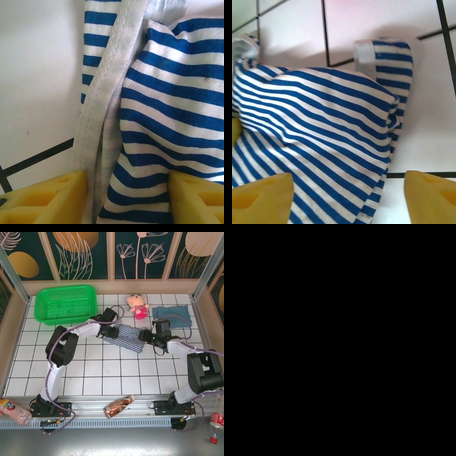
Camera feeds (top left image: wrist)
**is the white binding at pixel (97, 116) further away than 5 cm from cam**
Yes.

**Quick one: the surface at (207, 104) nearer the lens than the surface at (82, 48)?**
Yes.

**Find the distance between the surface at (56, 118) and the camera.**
9.5 cm.

